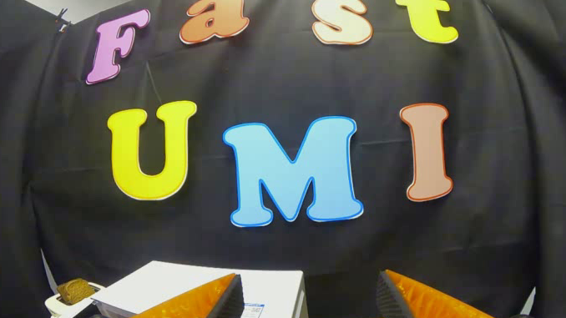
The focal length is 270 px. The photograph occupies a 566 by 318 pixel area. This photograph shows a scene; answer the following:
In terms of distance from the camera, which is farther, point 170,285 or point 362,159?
point 362,159

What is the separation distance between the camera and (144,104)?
0.75m

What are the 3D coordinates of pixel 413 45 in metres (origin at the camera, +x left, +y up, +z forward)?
(-0.394, 0.406, 0.684)

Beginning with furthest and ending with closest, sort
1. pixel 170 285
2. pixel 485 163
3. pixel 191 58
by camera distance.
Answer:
pixel 191 58, pixel 485 163, pixel 170 285

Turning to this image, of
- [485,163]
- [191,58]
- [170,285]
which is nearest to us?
[170,285]

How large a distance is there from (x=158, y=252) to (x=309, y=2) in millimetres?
1030

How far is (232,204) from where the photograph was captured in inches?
27.92

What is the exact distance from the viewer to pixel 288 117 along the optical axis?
71.3 centimetres

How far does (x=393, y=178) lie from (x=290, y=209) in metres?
0.29

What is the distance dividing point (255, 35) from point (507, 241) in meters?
1.08

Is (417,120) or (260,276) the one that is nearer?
(260,276)

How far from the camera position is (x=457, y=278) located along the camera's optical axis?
607mm

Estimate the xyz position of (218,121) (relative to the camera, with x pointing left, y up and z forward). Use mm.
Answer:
(184, 120, 730)

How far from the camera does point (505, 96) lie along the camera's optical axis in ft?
1.94

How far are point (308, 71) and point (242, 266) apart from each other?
65.7 cm

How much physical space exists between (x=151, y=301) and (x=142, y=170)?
46.6 centimetres

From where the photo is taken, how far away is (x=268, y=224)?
69.7 centimetres

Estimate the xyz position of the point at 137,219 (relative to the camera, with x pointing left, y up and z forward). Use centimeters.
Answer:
(46.3, -20.7, 72.8)

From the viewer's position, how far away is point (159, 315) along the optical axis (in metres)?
0.09

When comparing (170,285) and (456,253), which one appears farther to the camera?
(456,253)

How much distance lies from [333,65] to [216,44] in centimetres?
37.0

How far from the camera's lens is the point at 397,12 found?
0.70 m

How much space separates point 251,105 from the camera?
725mm
